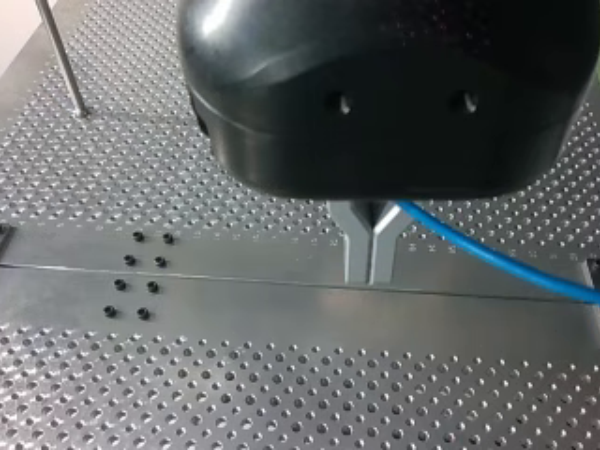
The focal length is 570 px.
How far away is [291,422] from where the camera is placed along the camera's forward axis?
1.479 ft

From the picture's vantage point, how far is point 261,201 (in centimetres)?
61.8

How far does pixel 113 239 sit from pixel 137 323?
0.109m

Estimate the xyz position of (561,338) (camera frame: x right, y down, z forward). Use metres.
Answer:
(0.233, 0.101, 0.497)

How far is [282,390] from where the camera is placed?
0.469 metres

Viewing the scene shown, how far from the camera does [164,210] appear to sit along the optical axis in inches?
24.05

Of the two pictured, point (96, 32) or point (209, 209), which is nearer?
point (209, 209)

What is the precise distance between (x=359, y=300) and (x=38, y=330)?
287mm

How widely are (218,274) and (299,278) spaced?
0.255ft

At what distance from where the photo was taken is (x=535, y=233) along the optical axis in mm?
580

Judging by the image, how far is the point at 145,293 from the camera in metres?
0.538

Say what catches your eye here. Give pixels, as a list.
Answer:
- blue cable [524, 270]

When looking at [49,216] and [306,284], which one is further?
[49,216]

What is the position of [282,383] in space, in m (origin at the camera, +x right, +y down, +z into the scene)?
(-0.015, 0.133, 0.474)

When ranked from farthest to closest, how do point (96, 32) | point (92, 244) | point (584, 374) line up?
point (96, 32), point (92, 244), point (584, 374)

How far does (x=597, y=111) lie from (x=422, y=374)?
451 mm

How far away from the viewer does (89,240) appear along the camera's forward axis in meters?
0.584

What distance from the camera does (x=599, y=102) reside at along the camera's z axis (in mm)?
728
